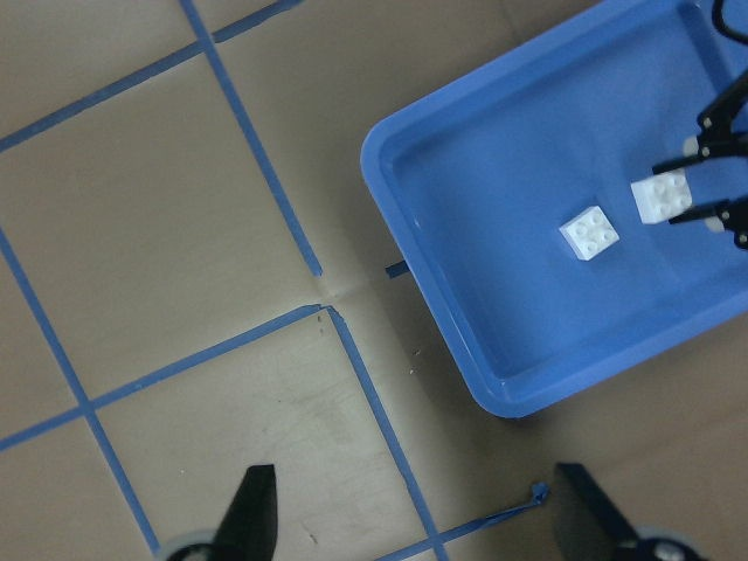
### Which way should I jog the tool to line it up with the block at pixel (x=588, y=233), left or right?
Right.

### Approach-axis distance from fingertips to the block at pixel (x=588, y=233), please. No need to be exact.
Roughly 30 centimeters.

### Please tell me how far I should go up or down in the gripper's own frame to center on the block at pixel (x=588, y=233). No need to be exact.
Up: 7 centimeters.

